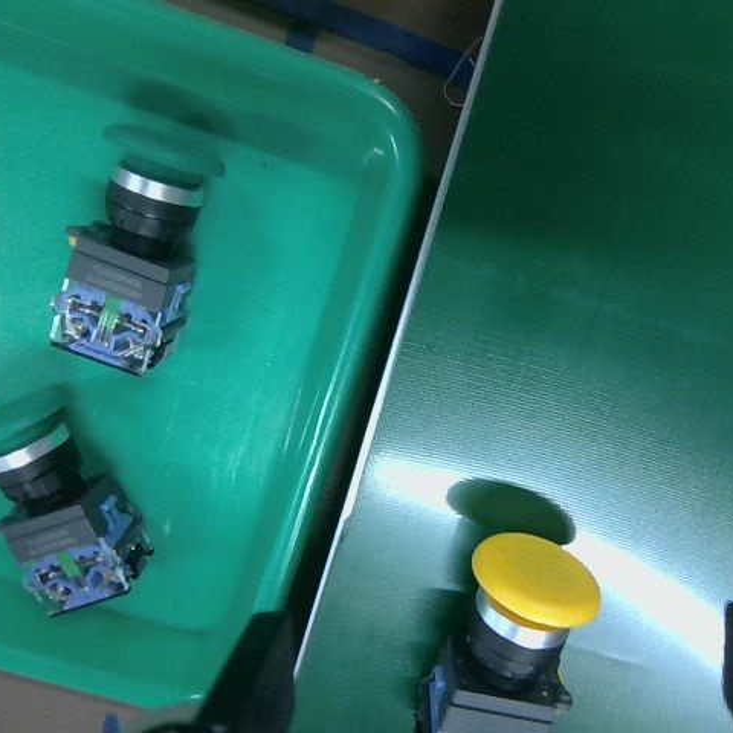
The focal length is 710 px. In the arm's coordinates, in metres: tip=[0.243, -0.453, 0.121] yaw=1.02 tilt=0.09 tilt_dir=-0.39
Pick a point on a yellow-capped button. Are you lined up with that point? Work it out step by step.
Yellow-capped button: pixel (527, 573)
Spot straight below the gripper: (486, 516)
Gap right in the picture ≈ 0.011 m
Gap up in the picture ≈ -0.012 m
Picture right, in the arm's axes = (cos(yaw), sin(yaw)) = (cos(1.02), sin(1.02)) = (0.523, 0.852)
Picture up, in the arm's axes = (-sin(yaw), cos(yaw)) = (-0.852, 0.523)
Move = gap right * picture right + gap up * picture up = 0.011 * (0.523, 0.852) + (-0.012) * (-0.852, 0.523) = (0.016, 0.003) m
Goal = tip + move = (0.243, -0.453) + (0.016, 0.003) = (0.259, -0.450) m
Length of the move = sqrt(0.016^2 + 0.003^2) = 0.016 m
Lined up (within 0.02 m)? 0.016 < 0.02, so yes
